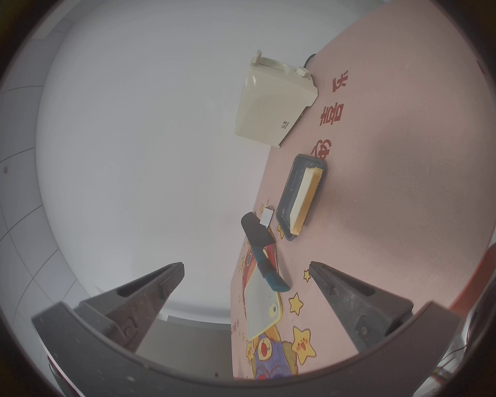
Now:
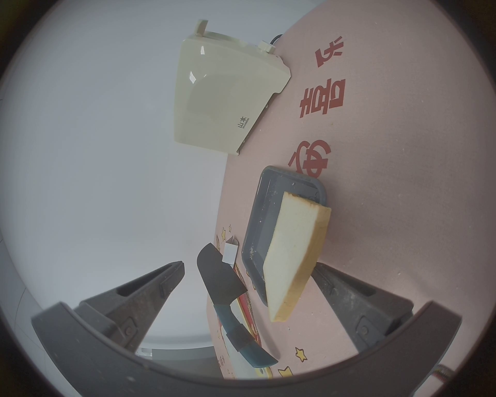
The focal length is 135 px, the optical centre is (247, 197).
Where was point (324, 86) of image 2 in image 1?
[333, 106]
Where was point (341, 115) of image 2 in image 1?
[338, 126]
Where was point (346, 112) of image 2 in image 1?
[341, 124]
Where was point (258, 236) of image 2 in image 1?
[289, 200]
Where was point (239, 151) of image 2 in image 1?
[280, 145]
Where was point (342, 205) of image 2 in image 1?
[333, 172]
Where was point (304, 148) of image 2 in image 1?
[319, 144]
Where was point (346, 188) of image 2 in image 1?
[335, 164]
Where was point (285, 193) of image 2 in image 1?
[306, 168]
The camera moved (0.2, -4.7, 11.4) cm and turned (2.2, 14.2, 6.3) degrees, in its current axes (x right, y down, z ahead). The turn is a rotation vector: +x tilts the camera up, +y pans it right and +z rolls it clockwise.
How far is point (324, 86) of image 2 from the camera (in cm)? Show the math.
In image 1: (333, 106)
Lens distortion: too large to triangulate
Estimated depth ≈ 10.3 cm
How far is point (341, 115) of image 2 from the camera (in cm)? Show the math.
In image 1: (338, 126)
Lens distortion: too large to triangulate
Estimated depth ≈ 9.1 cm
